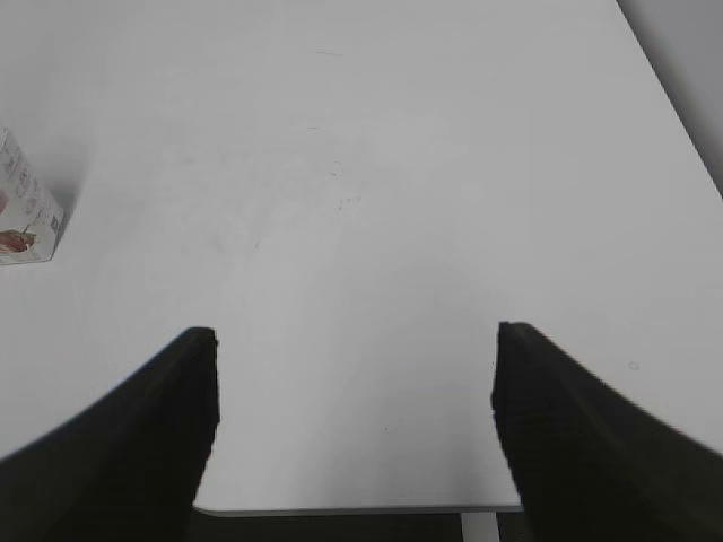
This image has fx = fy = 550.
Laterally, the bottle at 24,215 lies away from the gripper tips by 22.4cm to the left.
The gripper's remaining advance to be level with the bottle at 24,215 is 26.4cm.
